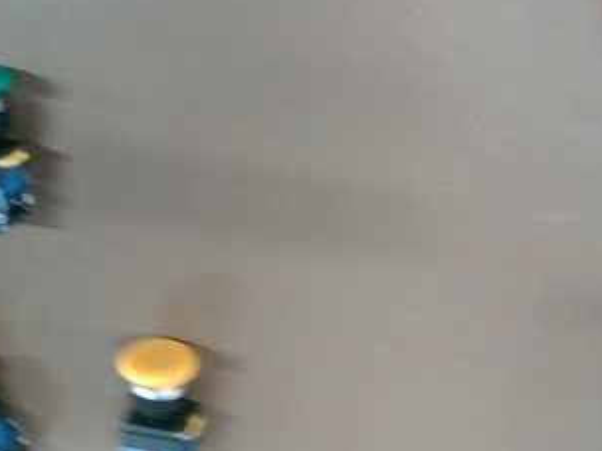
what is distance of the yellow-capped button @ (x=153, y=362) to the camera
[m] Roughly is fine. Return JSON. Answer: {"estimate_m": 0.40}
